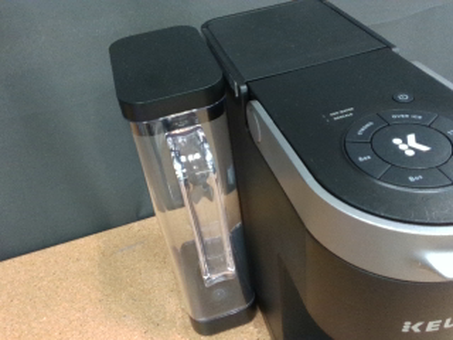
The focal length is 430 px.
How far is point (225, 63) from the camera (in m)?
0.32
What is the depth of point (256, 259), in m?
0.41
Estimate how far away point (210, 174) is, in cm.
29.6
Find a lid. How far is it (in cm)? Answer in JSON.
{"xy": [167, 74], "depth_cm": 31.8}
